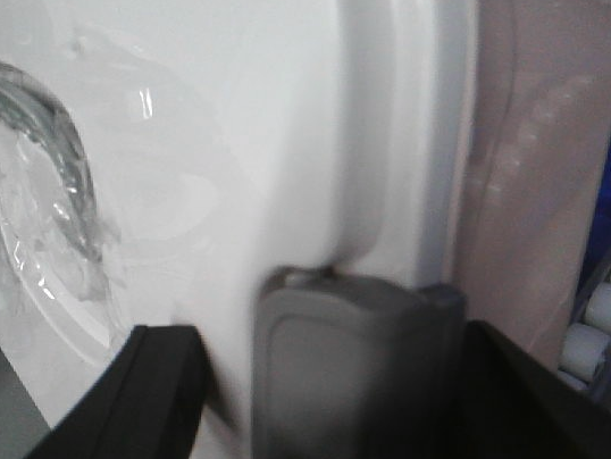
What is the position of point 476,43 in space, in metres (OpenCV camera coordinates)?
(0.024, -0.026, 0.079)

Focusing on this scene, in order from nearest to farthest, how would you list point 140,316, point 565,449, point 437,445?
point 565,449, point 437,445, point 140,316

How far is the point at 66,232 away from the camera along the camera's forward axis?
6.35 inches

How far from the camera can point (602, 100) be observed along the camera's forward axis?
0.372ft

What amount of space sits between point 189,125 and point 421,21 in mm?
45

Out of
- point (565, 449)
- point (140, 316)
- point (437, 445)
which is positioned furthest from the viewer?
point (140, 316)

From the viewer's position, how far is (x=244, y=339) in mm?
102

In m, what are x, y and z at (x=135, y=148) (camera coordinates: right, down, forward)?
(-0.035, -0.017, 0.117)

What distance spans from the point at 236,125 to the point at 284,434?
49 millimetres

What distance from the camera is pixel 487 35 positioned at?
81 mm

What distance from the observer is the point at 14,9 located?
0.14 meters

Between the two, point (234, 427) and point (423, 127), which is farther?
point (234, 427)

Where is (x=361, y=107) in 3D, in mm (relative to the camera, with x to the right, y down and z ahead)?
(8, -17, 76)

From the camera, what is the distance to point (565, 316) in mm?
137

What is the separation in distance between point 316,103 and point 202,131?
0.090 feet

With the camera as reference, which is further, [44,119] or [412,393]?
[44,119]

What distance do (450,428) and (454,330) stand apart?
2.0cm

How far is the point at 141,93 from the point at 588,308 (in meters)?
0.32

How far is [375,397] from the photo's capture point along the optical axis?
78mm

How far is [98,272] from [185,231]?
5.6cm

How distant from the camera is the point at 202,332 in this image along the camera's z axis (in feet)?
0.36

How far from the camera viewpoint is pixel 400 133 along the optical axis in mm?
79
